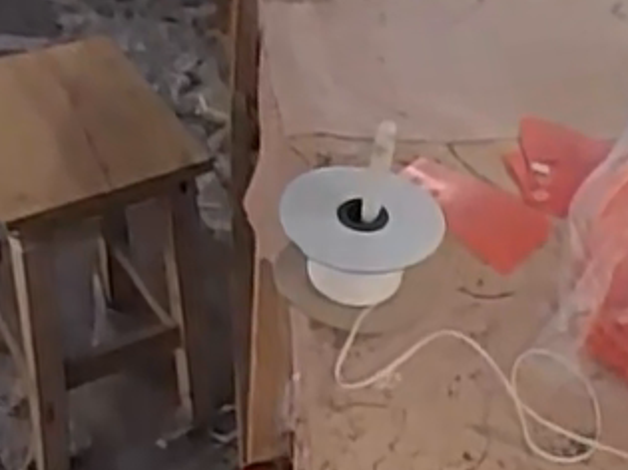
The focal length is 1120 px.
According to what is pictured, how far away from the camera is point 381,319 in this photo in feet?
2.08

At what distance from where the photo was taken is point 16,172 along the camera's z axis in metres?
1.21

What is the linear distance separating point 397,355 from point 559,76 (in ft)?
1.01

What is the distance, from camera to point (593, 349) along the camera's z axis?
2.009ft

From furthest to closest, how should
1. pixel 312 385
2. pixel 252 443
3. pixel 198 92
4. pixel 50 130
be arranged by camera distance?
pixel 198 92, pixel 50 130, pixel 252 443, pixel 312 385

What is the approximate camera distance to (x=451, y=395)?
59.7 centimetres

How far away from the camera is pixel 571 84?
2.649 feet

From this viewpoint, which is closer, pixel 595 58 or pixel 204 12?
pixel 595 58

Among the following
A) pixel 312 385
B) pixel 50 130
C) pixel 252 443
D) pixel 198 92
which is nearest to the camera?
pixel 312 385

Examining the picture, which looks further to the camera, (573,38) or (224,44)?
(224,44)

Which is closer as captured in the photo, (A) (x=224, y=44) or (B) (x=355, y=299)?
(B) (x=355, y=299)

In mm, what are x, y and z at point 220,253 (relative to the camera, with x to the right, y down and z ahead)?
(-149, 30, 1799)

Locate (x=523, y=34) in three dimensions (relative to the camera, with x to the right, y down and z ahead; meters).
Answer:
(0.162, -0.155, 0.853)

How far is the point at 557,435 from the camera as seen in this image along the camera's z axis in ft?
1.89

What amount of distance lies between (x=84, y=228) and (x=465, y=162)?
92.7cm

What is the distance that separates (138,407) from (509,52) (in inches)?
34.06

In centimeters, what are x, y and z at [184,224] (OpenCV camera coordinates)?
(-16.0, -1.4, 139.1)

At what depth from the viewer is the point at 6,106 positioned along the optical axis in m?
1.31

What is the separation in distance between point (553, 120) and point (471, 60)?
83mm

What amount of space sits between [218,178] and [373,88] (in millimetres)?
1047

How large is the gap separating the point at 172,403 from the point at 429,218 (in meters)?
0.94

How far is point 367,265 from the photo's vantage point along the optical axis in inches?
23.54

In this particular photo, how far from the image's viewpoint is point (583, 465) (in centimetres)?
56.4
